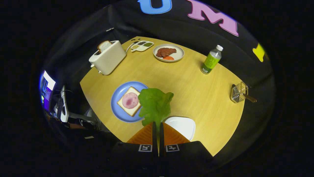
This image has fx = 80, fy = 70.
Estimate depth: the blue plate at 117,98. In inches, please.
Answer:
It's about 13.9in away.
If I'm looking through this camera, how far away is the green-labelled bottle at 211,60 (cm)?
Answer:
That's 29.2cm.
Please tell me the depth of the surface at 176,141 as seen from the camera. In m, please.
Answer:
0.080m from the camera.
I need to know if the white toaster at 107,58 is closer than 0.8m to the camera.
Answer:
yes
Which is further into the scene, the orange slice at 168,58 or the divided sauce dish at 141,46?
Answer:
The divided sauce dish.
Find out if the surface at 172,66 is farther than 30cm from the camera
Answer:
yes
